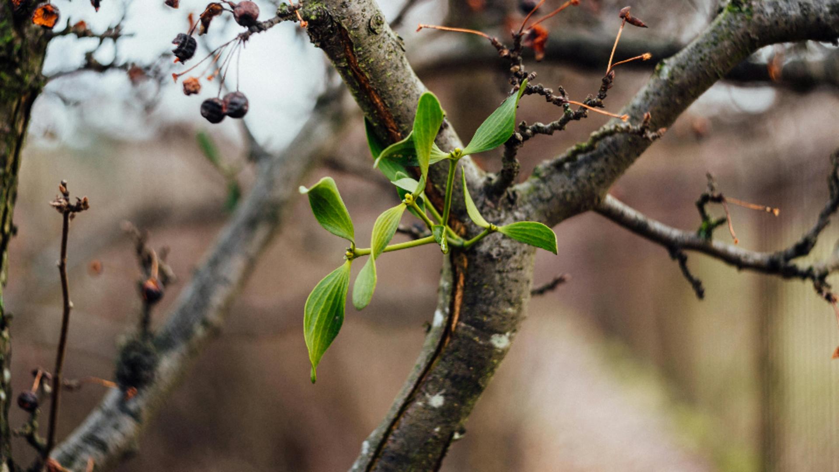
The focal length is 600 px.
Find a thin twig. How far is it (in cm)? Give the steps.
Pixel: (66, 309)
Edges: (43, 460), (66, 181)
Span in pixels = √((66 - 43)² + (460 - 181)²) = 280 px
True span ≈ 11.9 cm
Depth = focal length × true span / span in pixels = 600 × 11.9 / 280 = 25.5 cm
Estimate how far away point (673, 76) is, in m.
0.260
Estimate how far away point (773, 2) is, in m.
0.259
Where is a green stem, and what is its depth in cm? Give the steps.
Pixel: (397, 246)
Edges: (352, 255), (435, 241)
Span in pixels = √((435 - 352)² + (255 - 241)²) = 84 px
True span ≈ 2.8 cm
Depth = focal length × true span / span in pixels = 600 × 2.8 / 84 = 20.0 cm
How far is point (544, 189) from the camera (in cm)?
25.6
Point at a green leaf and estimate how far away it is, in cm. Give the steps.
Pixel: (325, 313)
Edges: (312, 382), (347, 260)
Span in pixels = √((347 - 312)² + (382 - 260)²) = 127 px
True span ≈ 4.0 cm
Depth = focal length × true span / span in pixels = 600 × 4.0 / 127 = 18.9 cm
